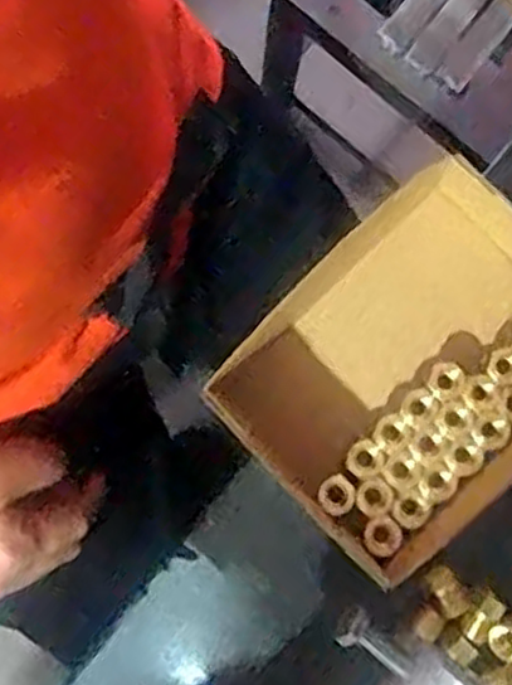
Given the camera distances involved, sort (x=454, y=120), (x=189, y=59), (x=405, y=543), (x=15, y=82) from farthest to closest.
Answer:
(x=454, y=120)
(x=189, y=59)
(x=405, y=543)
(x=15, y=82)

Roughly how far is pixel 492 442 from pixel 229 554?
13.4cm

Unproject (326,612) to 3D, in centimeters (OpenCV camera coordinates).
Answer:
(3.4, 12.4, 42.4)

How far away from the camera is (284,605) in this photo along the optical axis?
42.6 centimetres

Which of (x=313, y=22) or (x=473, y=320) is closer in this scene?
(x=473, y=320)

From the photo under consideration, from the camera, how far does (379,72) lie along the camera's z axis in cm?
66.9

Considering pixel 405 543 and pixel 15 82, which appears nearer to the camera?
pixel 15 82

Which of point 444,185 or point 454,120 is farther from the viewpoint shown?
point 454,120

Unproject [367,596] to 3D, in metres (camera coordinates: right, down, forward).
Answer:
(0.053, 0.117, 0.423)

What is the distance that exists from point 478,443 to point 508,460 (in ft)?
0.051

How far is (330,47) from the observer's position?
68.1 centimetres

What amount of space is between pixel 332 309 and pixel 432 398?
0.066 metres

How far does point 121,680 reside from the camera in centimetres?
42.7

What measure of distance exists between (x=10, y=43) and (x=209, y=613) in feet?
0.897

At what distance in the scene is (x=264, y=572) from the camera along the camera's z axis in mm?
428

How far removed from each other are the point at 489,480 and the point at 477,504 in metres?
0.012

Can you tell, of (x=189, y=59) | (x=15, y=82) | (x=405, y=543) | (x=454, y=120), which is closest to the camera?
(x=15, y=82)

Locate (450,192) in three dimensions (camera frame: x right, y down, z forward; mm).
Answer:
(99, -76, 430)

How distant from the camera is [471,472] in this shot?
407mm

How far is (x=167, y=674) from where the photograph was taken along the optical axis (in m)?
0.426

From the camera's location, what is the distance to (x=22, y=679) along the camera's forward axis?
1021 mm

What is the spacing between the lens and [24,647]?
101.7 cm

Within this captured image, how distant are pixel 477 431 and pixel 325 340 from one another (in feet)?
0.277
